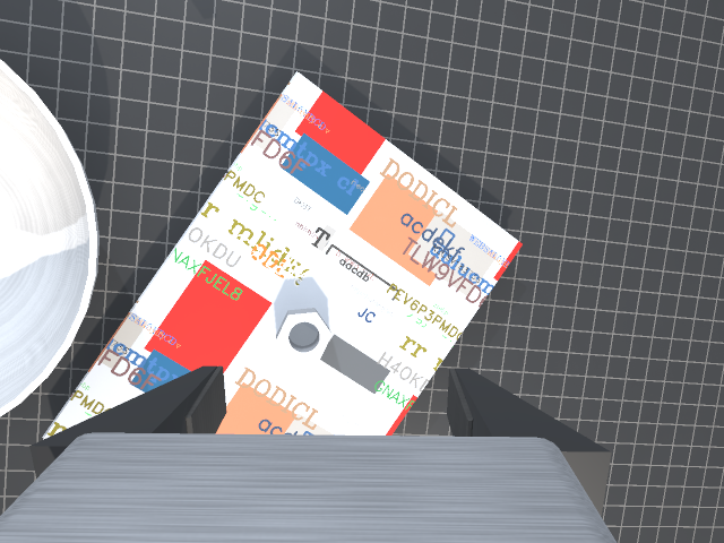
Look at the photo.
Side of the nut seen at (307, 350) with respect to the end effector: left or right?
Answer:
left
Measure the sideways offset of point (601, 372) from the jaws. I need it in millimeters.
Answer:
right: 164 millimeters
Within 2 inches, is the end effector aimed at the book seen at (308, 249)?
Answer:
yes
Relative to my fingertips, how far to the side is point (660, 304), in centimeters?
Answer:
right: 20.4 centimeters
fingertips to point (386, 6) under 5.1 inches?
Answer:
no
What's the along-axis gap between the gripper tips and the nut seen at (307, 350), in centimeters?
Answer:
10.0 centimeters
